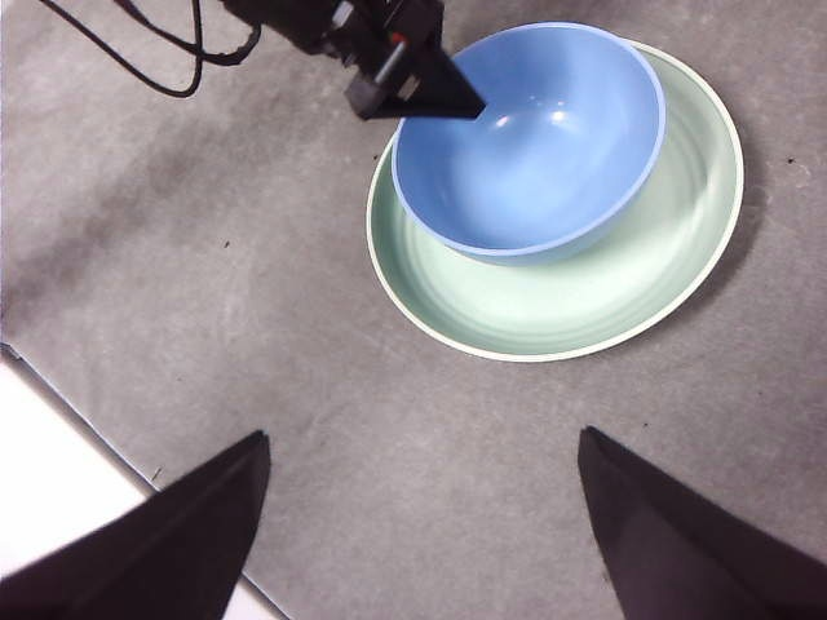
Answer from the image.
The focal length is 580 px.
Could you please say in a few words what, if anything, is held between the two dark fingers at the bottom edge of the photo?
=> Nothing, they are empty
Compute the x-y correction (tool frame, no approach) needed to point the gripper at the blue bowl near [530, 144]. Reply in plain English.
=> 0.063 m right and 0.037 m up to line up with the blue bowl near [530, 144].
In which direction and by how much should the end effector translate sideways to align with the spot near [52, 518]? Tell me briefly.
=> Looks like 0.237 m left.
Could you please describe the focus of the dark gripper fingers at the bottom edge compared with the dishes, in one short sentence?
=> The gripper fingers at the bottom are blurry, while the dishes look fairly sharp.
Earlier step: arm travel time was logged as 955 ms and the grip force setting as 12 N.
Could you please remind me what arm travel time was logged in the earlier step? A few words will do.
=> 955 ms
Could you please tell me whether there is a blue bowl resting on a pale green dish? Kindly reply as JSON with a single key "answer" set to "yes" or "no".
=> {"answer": "yes"}
